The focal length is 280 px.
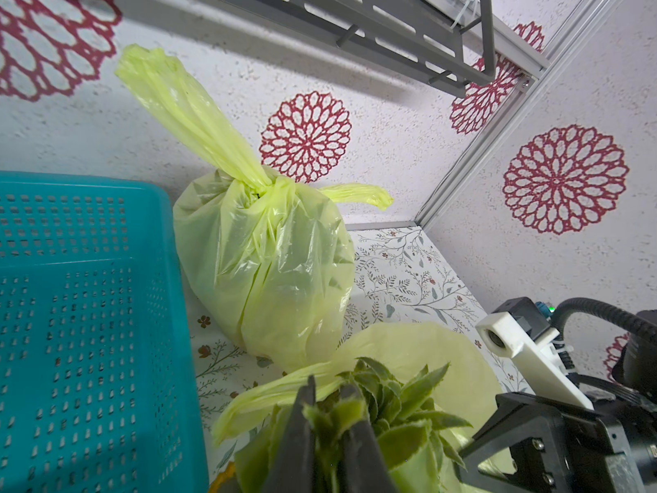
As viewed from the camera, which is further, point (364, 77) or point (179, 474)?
point (364, 77)

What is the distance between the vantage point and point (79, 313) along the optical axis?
330mm

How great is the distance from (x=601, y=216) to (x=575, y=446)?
1.686ft

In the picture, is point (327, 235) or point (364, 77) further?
point (364, 77)

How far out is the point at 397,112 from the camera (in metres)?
0.50

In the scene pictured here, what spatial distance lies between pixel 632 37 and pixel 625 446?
2.084ft

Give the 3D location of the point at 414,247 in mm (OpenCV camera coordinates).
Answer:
(212, 2, 680)

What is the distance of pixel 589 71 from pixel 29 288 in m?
0.93

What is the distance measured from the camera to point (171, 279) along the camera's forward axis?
0.29 m

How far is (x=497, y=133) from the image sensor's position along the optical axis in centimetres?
63.0

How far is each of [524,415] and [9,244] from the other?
0.54m

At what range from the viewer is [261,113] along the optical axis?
39.0cm

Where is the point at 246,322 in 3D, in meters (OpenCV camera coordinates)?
(-0.083, 0.072, 0.283)

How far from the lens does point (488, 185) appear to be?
0.68 meters

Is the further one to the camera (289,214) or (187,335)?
(187,335)

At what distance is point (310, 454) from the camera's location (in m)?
0.07

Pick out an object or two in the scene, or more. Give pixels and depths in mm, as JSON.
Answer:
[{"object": "teal basket", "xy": [66, 298], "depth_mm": 335}]

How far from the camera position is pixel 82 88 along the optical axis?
0.29 meters
